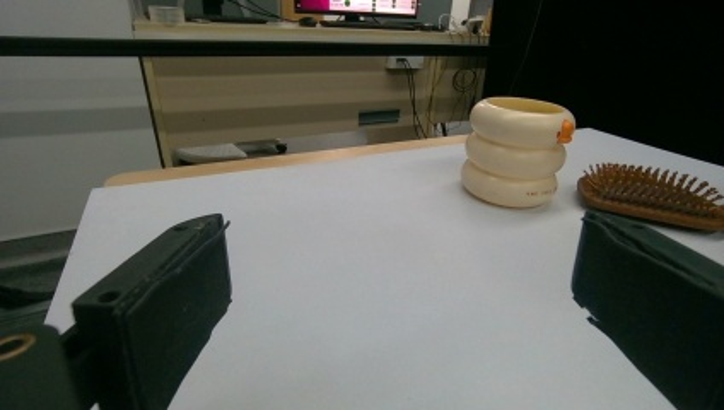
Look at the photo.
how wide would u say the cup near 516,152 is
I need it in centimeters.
Side to side, the width of the cup near 516,152 is about 9.5 cm.
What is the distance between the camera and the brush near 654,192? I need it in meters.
The brush near 654,192 appears at a camera distance of 0.371 m.
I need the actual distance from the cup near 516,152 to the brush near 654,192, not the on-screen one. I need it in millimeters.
The straight-line distance between the cup near 516,152 and the brush near 654,192 is 151 mm.
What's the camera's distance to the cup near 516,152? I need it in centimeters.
The distance between the lens and the cup near 516,152 is 35.9 cm.
